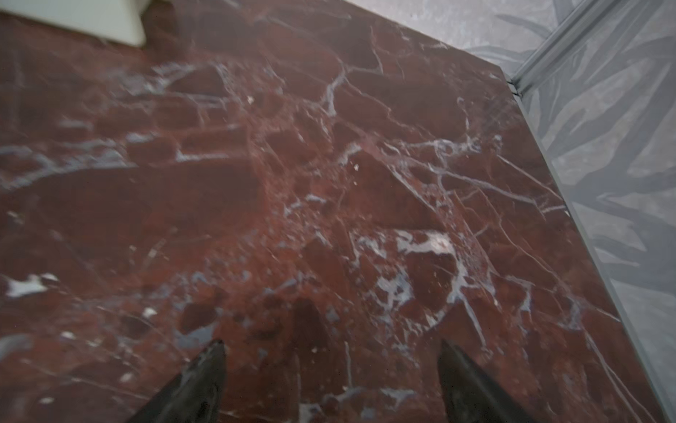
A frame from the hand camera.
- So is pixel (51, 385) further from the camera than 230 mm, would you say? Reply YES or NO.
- NO
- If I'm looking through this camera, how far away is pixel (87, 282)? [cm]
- 11.3 cm
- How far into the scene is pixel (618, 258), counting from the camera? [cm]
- 30.4 cm
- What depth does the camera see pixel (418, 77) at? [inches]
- 12.2 in
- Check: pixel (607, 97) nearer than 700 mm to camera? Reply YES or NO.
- YES
